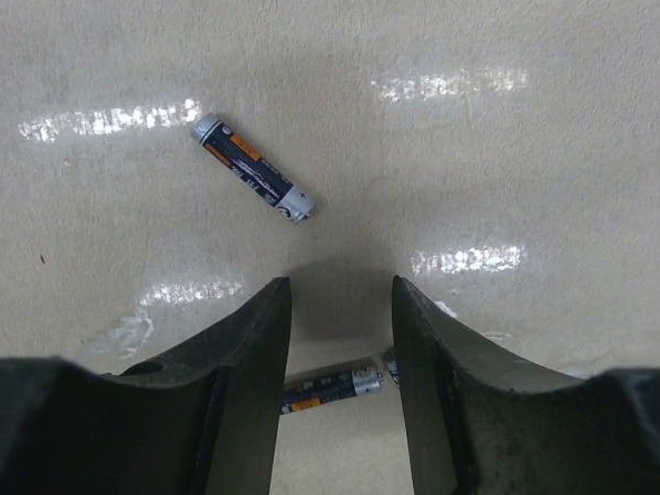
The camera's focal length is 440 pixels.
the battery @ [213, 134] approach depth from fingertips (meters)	0.023
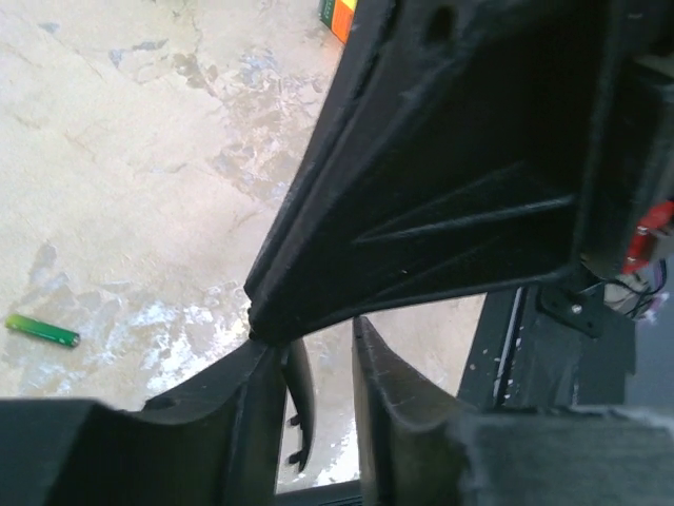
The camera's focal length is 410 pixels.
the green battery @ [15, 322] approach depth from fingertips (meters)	0.066
